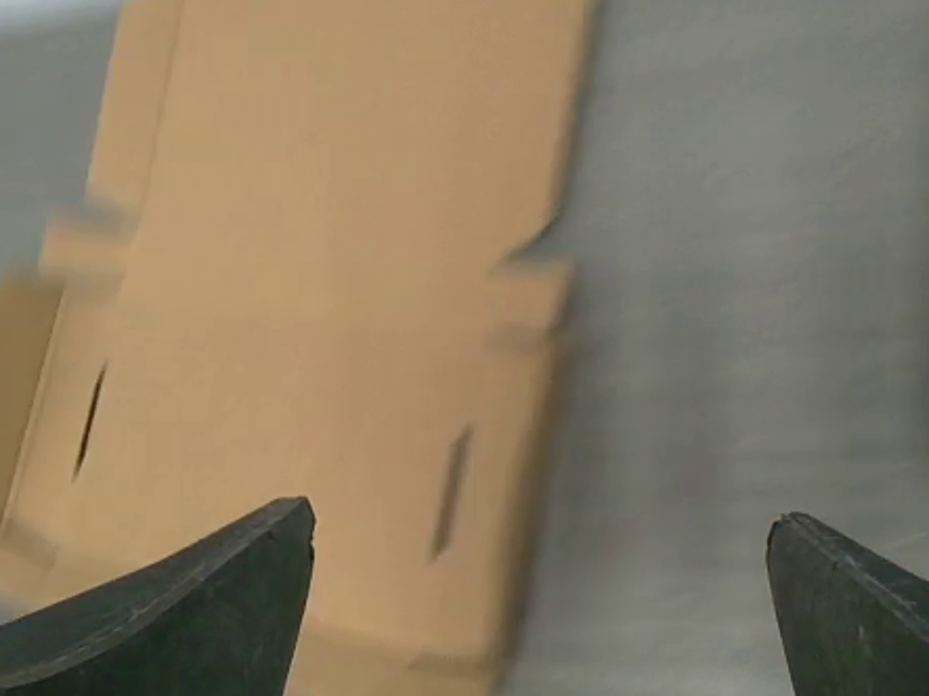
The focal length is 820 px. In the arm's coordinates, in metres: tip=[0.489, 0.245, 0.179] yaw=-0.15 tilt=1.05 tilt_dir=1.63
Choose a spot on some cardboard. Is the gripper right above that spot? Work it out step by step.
Cardboard: at (294, 313)
Spot straight below the gripper: (694, 539)
Gap right in the image ≈ -0.173 m
Gap up in the image ≈ 0.098 m
Image right, in the arm's axes = (cos(yaw), sin(yaw)) = (cos(-0.15), sin(-0.15)) = (0.989, -0.149)
Image up, in the arm's axes = (-sin(yaw), cos(yaw)) = (0.149, 0.989)
Move = gap right * image right + gap up * image up = -0.173 * (0.989, -0.149) + 0.098 * (0.149, 0.989) = (-0.156, 0.123) m
New position = tip + move = (0.489, 0.245) + (-0.156, 0.123) = (0.333, 0.368) m
Distance to move = sqrt((-0.156)^2 + 0.123^2) = 0.199 m
Lined up (within 0.02 m)? 0.199 >= 0.02, so no
